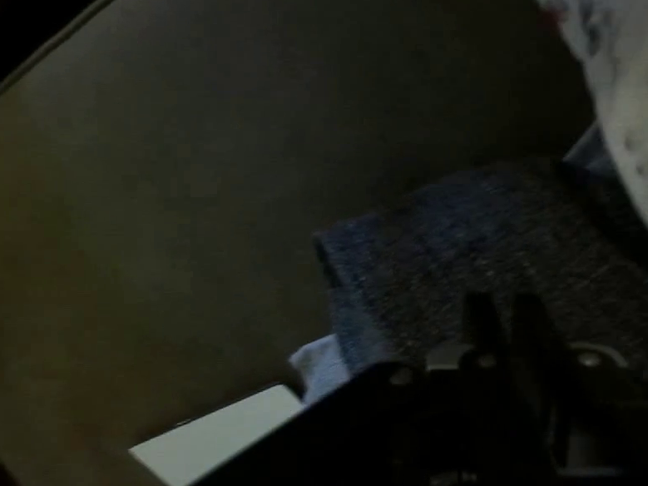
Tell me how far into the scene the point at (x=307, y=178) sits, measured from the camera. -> About 38.6 centimeters
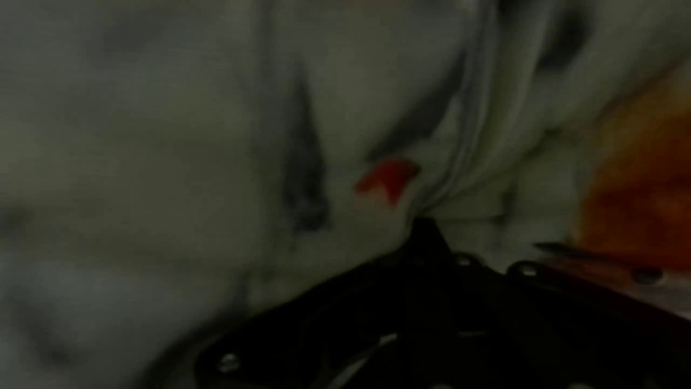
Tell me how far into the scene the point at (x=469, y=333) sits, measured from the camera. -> About 10.1 centimeters
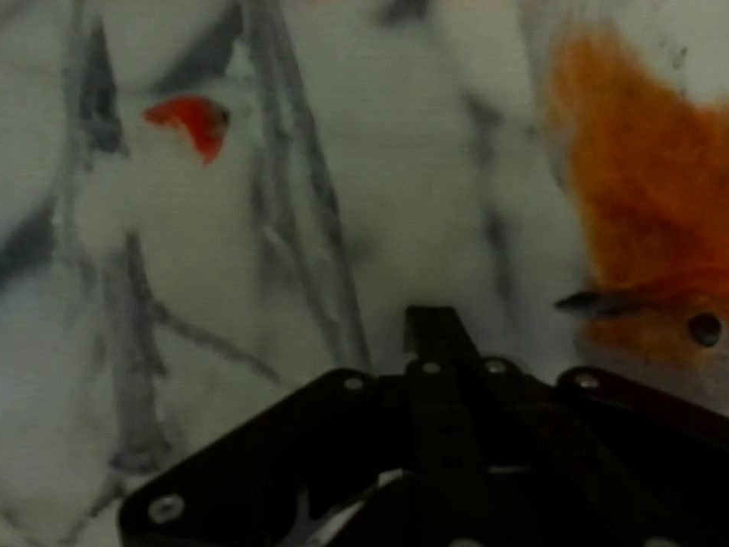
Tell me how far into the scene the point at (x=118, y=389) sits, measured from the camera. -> About 17.8 centimeters
